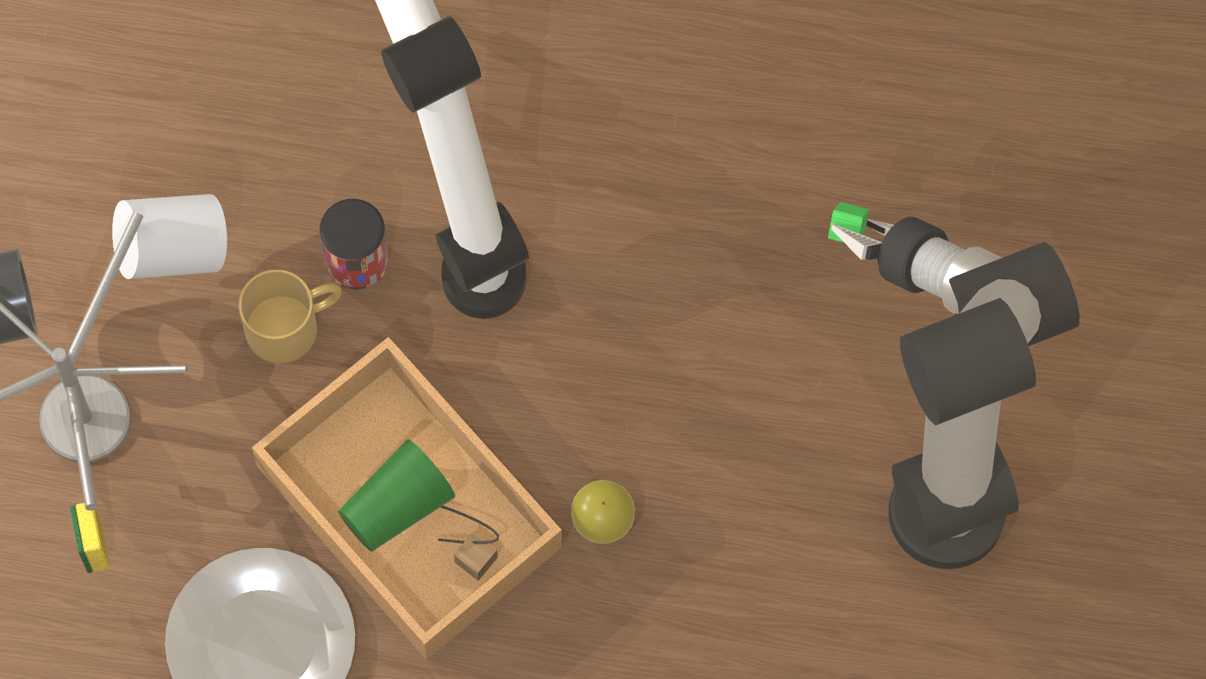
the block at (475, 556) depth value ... 4.3 m.
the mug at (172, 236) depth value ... 4.2 m.
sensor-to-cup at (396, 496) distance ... 4.2 m.
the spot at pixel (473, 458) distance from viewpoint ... 4.3 m.
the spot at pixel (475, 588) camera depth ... 4.3 m.
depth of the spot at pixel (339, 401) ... 4.4 m.
